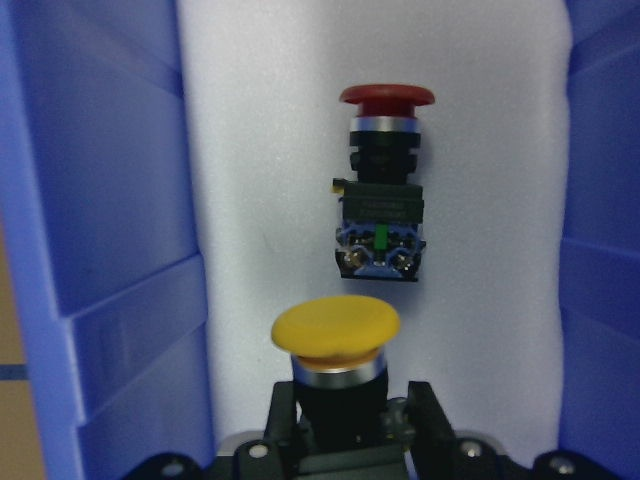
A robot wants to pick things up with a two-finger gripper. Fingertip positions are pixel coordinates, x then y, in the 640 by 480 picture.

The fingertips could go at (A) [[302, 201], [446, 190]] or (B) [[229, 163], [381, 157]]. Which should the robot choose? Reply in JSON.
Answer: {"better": "A", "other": "finger_hits_object"}

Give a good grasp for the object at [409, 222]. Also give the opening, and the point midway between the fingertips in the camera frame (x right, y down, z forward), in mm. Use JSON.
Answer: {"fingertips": [[308, 181], [440, 187]], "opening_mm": 59, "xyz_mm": [23, -26, 207]}

